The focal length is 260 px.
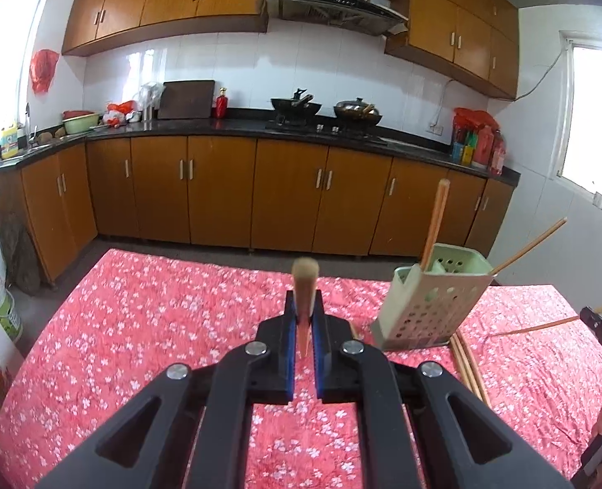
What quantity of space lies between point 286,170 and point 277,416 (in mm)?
1227

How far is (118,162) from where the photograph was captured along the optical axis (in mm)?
1168

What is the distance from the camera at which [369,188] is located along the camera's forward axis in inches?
55.05

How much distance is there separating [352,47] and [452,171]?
3.705ft

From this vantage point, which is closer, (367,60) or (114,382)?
(114,382)

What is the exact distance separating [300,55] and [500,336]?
74.32 inches

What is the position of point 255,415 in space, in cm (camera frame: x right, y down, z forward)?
(-4.7, 17.9, 22.1)

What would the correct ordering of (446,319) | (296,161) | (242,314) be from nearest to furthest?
(446,319) < (242,314) < (296,161)

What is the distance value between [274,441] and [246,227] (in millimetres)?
1335

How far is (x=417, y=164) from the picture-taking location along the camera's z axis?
1.337 meters

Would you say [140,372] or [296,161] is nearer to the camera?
[140,372]

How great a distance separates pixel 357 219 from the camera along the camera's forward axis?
4.923 feet

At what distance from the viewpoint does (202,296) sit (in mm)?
361

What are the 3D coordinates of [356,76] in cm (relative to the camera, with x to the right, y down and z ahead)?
(40.3, -121.3, 153.1)

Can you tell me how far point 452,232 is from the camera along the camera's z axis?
159.9 centimetres

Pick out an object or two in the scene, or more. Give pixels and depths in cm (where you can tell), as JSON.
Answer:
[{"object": "red flowered tablecloth", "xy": [138, 339], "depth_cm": 26.8}, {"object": "wooden chopstick", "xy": [304, 285]}, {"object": "pale green perforated holder", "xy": [428, 301], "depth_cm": 27.0}]

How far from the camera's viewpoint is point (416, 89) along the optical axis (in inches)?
62.33

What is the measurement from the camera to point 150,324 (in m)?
0.293
